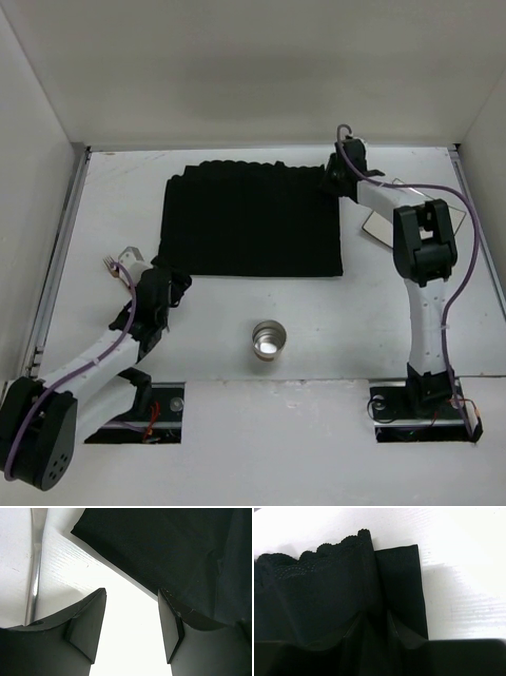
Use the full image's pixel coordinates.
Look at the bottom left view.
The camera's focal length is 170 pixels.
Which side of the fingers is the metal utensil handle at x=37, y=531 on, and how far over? 8.6 cm left
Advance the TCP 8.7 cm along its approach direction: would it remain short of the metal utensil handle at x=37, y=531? No
